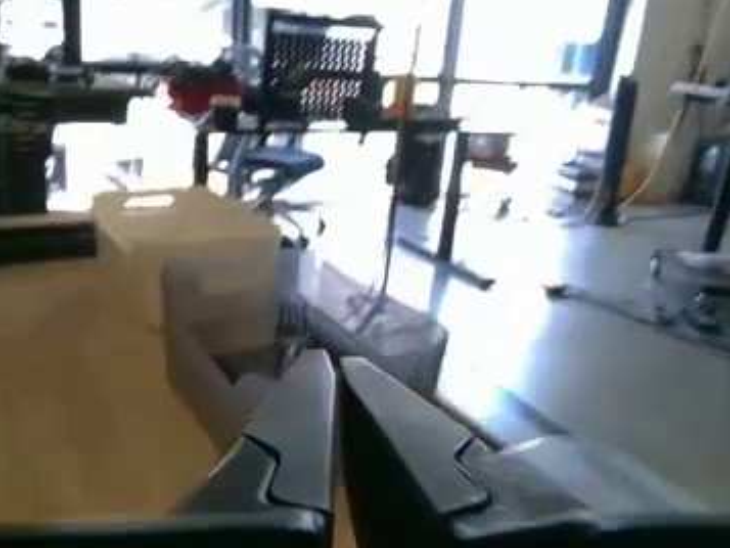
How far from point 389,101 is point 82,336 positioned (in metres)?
2.46

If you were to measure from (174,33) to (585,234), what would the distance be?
2.78 m

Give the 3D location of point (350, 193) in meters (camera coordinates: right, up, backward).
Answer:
(-0.099, 0.487, -4.007)

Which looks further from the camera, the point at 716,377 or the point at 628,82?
the point at 628,82

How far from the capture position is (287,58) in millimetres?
2371

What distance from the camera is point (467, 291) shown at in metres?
3.27

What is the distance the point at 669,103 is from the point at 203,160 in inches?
157.85

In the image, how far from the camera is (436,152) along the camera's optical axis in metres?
3.91

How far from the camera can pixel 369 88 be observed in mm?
2607

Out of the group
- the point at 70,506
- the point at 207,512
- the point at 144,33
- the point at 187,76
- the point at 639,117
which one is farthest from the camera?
the point at 639,117

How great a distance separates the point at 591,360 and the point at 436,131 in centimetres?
117.1

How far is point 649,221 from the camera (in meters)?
4.90

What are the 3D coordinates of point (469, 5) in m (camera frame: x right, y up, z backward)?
(0.676, 1.788, -4.488)

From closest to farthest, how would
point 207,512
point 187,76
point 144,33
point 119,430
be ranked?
point 207,512 < point 119,430 < point 187,76 < point 144,33

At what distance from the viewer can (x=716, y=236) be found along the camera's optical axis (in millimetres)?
3758

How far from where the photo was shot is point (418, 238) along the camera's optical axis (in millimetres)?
3912

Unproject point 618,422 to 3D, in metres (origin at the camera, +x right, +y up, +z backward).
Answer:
(0.804, -0.476, -2.244)

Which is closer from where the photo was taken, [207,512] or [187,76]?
[207,512]

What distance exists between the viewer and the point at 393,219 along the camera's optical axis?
3.10 metres

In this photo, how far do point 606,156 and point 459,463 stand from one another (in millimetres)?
4916

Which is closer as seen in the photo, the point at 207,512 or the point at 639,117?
the point at 207,512

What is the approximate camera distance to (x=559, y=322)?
9.865 ft

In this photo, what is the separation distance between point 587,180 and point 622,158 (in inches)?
13.06
